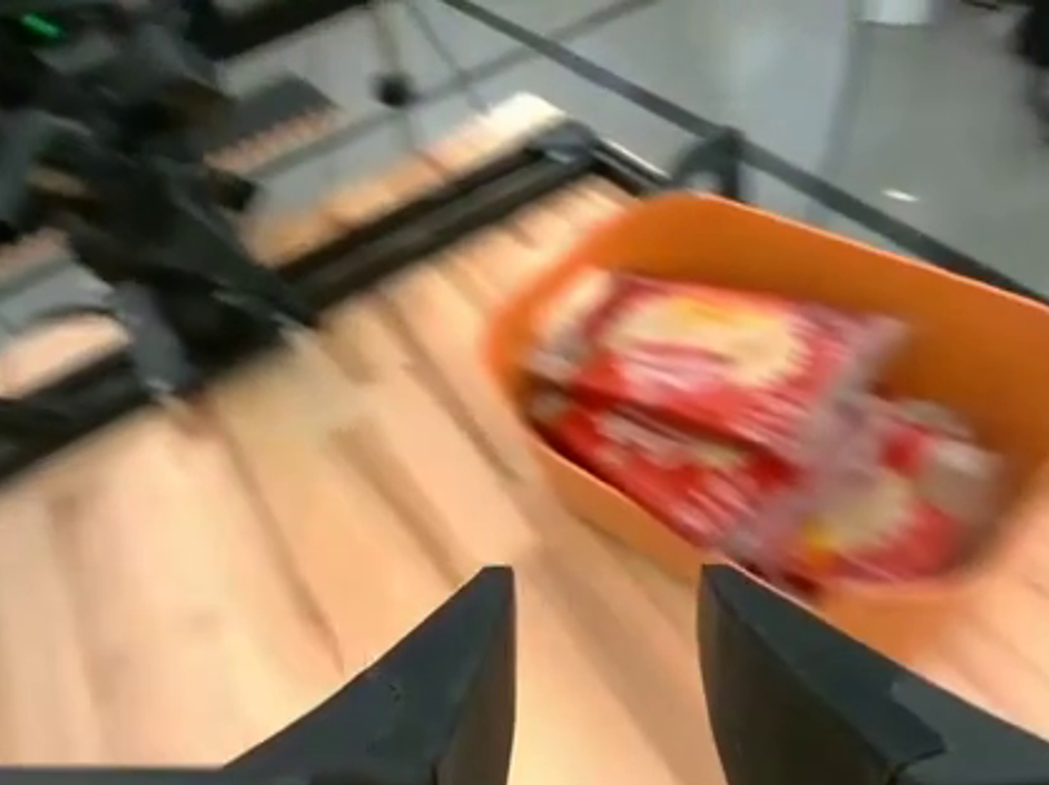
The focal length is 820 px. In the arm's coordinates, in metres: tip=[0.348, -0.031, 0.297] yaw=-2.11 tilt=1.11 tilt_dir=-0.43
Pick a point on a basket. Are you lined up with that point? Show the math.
Basket: at (997, 352)
Going straight down, the gripper lands: below the picture
Offset right in the picture ~ 0.173 m
Offset up in the picture ~ 0.245 m
Picture right, in the arm's axes = (cos(yaw), sin(yaw)) = (cos(-2.11), sin(-2.11)) = (-0.513, -0.858)
Picture up, in the arm's axes = (-sin(yaw), cos(yaw)) = (0.858, -0.513)
Move = offset right * picture right + offset up * picture up = 0.173 * (-0.513, -0.858) + 0.245 * (0.858, -0.513) = (0.121, -0.274) m
New position = tip + move = (0.348, -0.031) + (0.121, -0.274) = (0.469, -0.305) m
Length of the move = sqrt(0.121**2 + (-0.274)**2) = 0.300 m
Lined up (within 0.02 m)? 0.300 >= 0.02, so no
